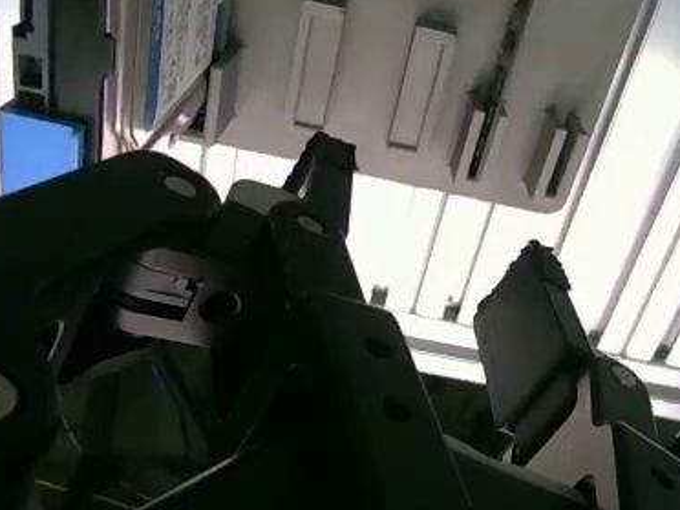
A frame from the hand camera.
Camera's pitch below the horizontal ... 61 deg
